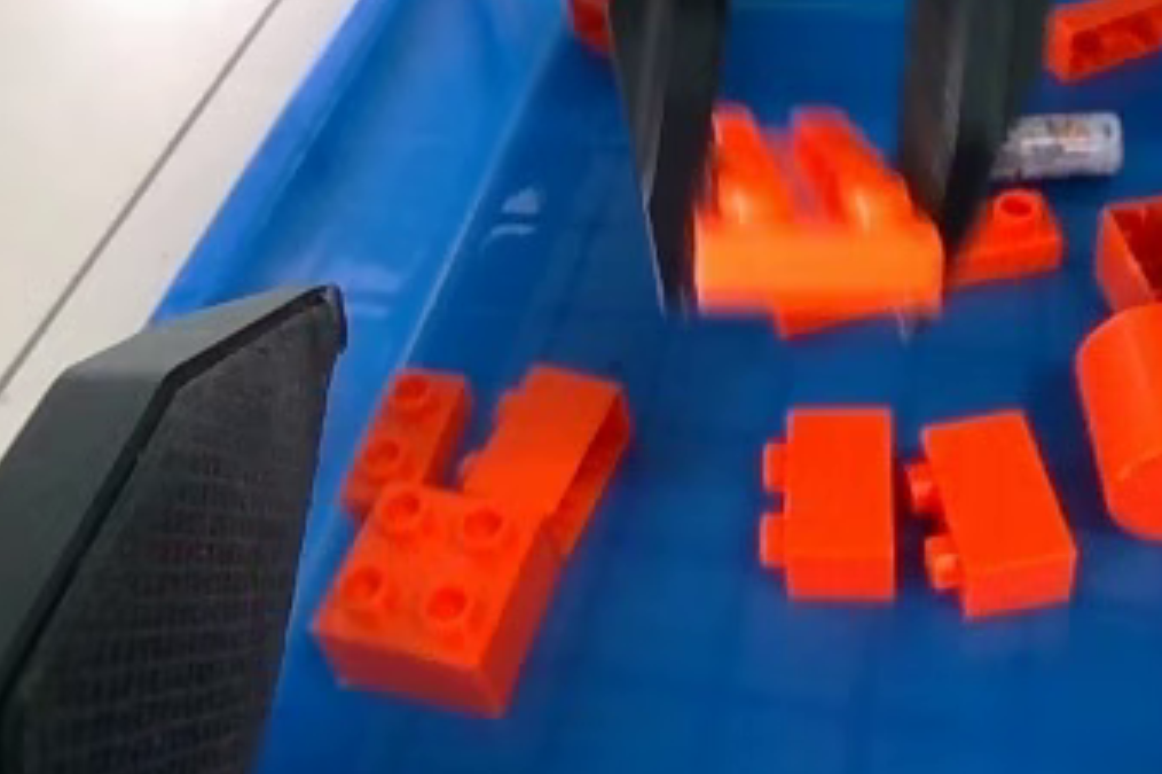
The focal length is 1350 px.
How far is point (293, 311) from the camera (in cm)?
9.3
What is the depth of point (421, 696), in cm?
22.1
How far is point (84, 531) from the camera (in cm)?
6.4
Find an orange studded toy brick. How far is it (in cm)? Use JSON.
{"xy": [1002, 548], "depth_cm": 21.5}
